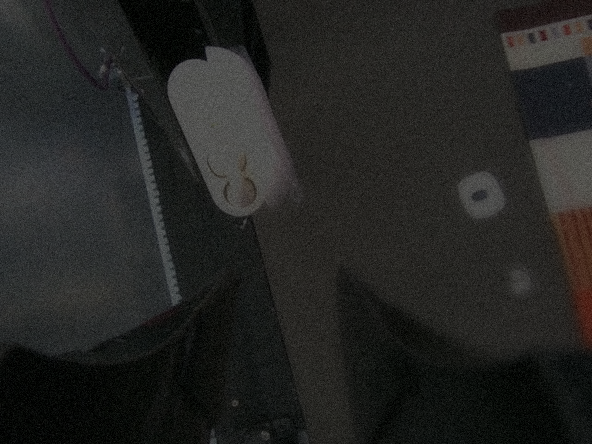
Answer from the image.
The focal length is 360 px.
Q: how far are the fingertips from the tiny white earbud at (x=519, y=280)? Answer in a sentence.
Measured at the fingertips, my distance to the tiny white earbud at (x=519, y=280) is 39.2 cm.
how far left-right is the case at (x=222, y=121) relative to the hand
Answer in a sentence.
The left/right displacement of the case at (x=222, y=121) relative to the tool tip is 2.6 cm to the left.
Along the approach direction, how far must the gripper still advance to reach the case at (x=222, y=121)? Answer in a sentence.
In the gripper's forward direction, the gap from the tips to the case at (x=222, y=121) measures 4.6 cm.
